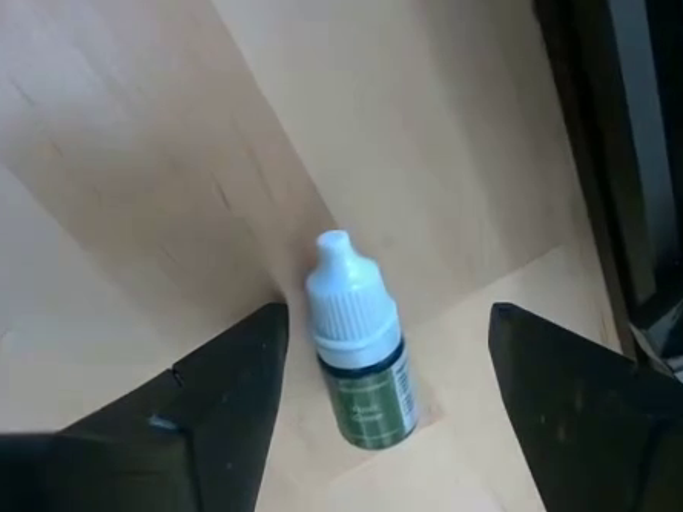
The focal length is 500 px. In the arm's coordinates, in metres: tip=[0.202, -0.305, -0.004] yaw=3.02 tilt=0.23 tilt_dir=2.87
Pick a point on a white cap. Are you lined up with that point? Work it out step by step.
White cap: at (356, 345)
Spot straight below the gripper: (399, 333)
Offset right in the image ≈ -0.011 m
Offset up in the image ≈ 0.003 m
Image right, in the arm's axes = (cos(yaw), sin(yaw)) = (cos(3.02), sin(3.02)) = (-0.993, 0.121)
Image up, in the arm's axes = (-sin(yaw), cos(yaw)) = (-0.121, -0.993)
Move = offset right × image right + offset up × image up = -0.011 × (-0.993, 0.121) + 0.003 × (-0.121, -0.993) = (0.011, -0.004) m
Goal = tip + move = (0.202, -0.305) + (0.011, -0.004) = (0.213, -0.309) m
Distance to move = √(0.011² + (-0.004)²) = 0.012 m
Lined up (within 0.02 m)? 0.012 < 0.02, so yes
